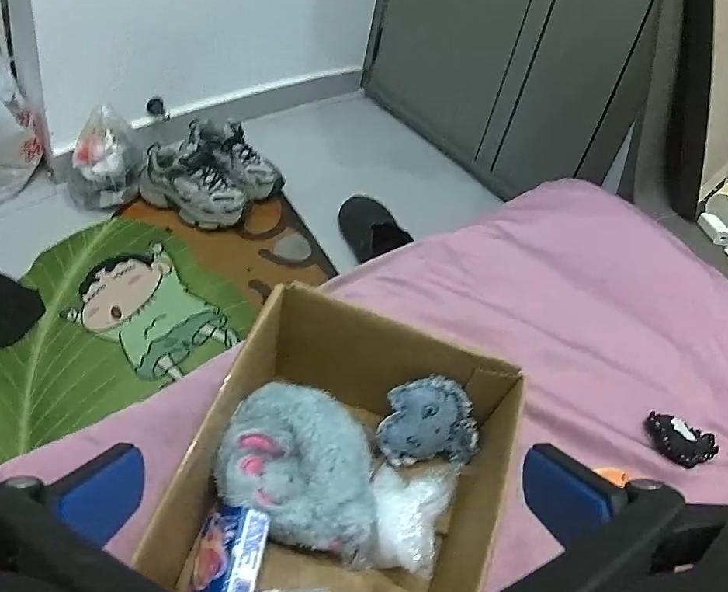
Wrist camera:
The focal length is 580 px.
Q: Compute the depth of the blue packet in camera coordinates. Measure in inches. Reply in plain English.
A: Approximately 10.0 in.
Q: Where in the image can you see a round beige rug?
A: I don't see any round beige rug in this image.
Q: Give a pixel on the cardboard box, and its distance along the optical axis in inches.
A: (x=342, y=344), 13.6 in
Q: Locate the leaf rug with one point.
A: (x=47, y=359)
